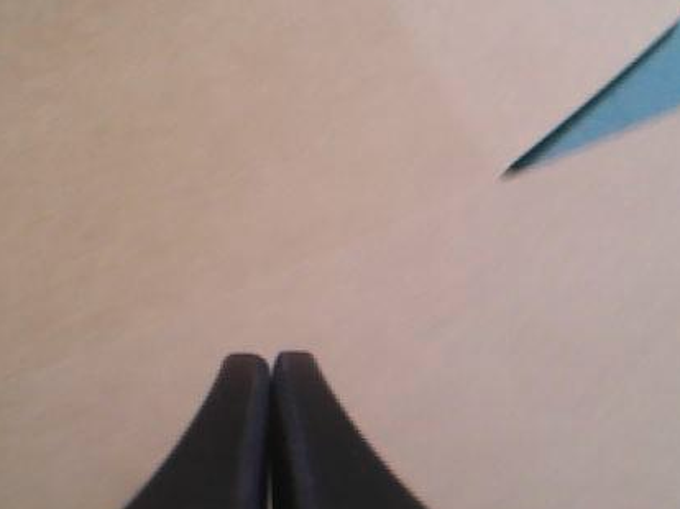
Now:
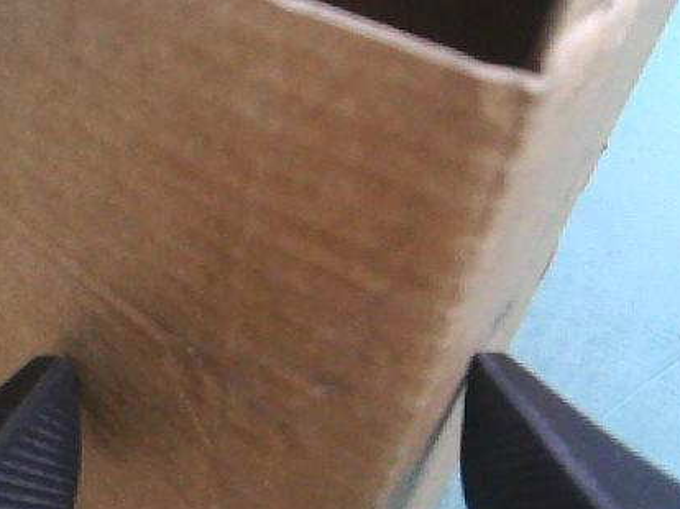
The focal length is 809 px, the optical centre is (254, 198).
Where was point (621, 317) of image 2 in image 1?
out of view
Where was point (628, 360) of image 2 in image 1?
out of view
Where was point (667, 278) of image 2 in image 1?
out of view
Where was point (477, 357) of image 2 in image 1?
on the gripper
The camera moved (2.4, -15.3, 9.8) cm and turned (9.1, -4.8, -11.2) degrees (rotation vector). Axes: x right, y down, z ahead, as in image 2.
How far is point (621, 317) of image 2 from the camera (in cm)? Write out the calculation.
Same point in image 1: out of view, so can't triangulate
Estimated depth ≈ 28.0 cm
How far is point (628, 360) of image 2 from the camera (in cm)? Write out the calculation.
Same point in image 1: out of view, so can't triangulate
Estimated depth ≈ 27.0 cm
